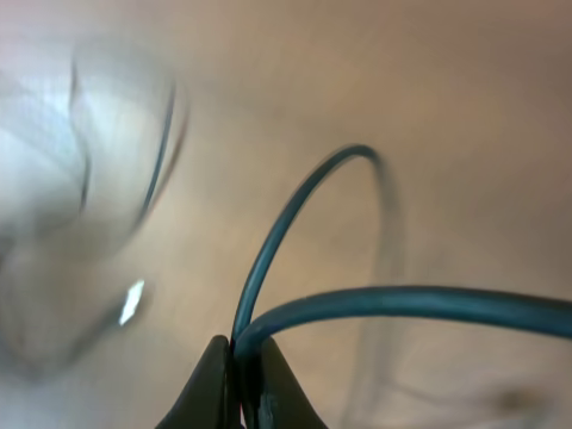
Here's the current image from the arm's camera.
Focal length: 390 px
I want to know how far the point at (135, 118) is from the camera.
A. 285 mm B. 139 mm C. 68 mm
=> A
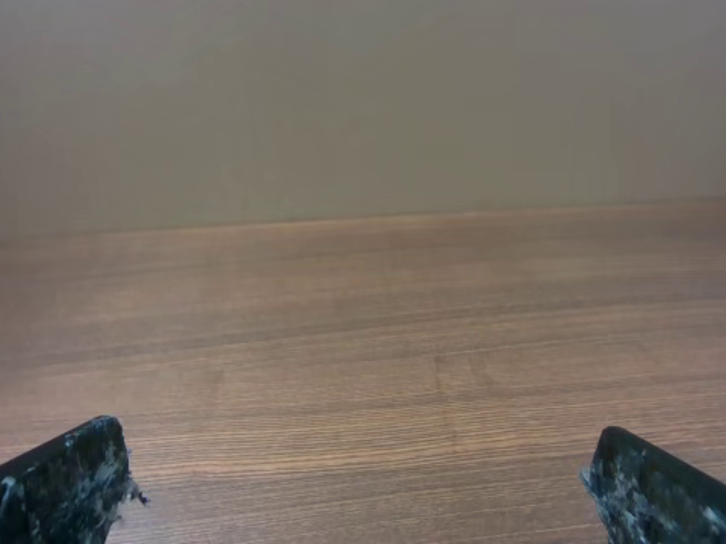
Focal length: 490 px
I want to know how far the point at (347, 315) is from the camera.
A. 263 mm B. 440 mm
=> B
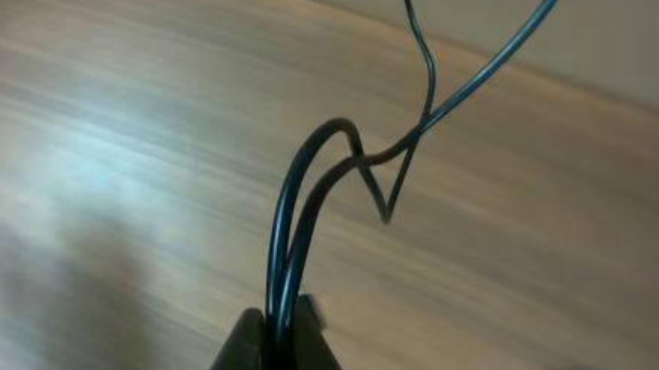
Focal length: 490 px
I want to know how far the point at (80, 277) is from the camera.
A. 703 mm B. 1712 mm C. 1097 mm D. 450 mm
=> D
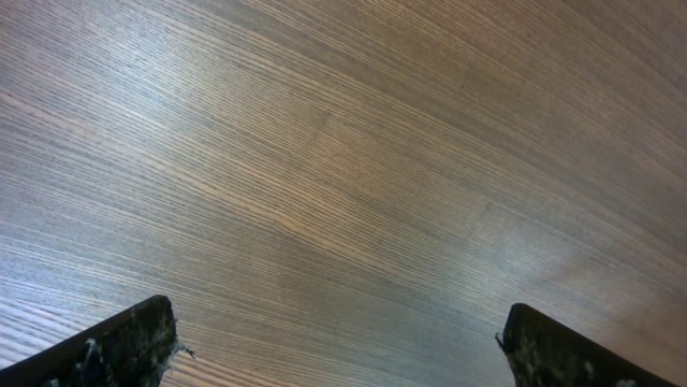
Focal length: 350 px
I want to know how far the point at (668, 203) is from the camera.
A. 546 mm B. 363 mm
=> B
